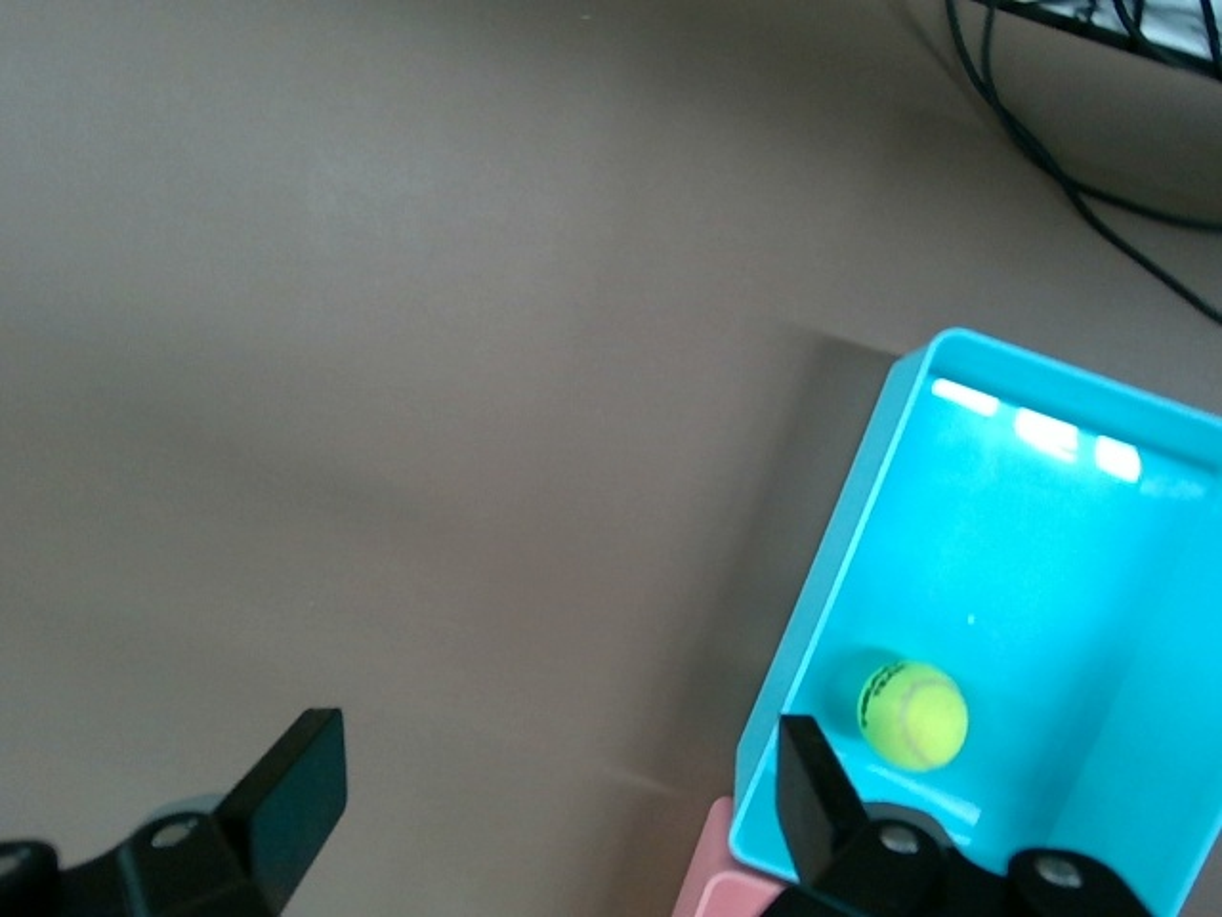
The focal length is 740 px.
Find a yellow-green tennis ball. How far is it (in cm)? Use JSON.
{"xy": [909, 707], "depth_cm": 44.6}
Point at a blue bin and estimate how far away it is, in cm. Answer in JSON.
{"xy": [1024, 533], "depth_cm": 49.4}
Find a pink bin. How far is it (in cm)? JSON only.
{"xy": [718, 887], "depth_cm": 45.6}
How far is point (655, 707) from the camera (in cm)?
52.5
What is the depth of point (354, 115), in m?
0.503
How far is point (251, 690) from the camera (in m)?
0.550
